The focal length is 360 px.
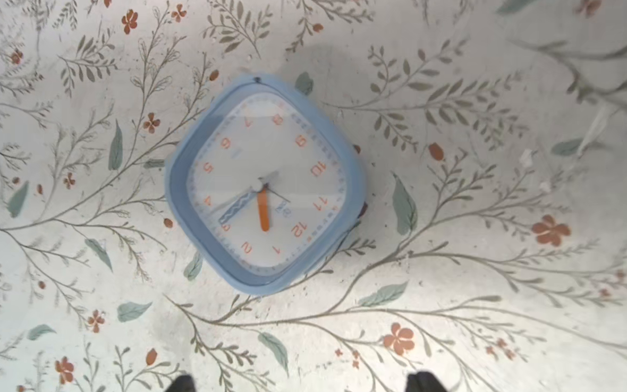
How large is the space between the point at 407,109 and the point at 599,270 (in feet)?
0.363

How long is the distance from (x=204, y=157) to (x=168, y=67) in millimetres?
75

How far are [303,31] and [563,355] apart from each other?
0.205 m

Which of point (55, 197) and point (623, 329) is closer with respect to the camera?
point (623, 329)

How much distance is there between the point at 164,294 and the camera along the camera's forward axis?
0.232 m

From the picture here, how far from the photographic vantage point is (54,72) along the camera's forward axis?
28.1 centimetres

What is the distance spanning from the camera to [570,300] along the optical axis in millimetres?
167

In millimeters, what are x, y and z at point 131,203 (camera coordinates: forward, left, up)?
(246, 128, -5)

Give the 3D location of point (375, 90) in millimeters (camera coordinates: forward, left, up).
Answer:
(200, -34, 55)

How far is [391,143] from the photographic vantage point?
0.195m

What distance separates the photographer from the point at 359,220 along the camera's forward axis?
0.648 ft

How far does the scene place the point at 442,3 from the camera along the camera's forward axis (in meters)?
0.192

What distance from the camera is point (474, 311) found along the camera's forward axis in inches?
7.02

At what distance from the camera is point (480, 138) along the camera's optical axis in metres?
0.182

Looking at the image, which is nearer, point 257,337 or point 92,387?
point 257,337

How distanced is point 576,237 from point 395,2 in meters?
0.143

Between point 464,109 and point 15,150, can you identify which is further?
point 15,150
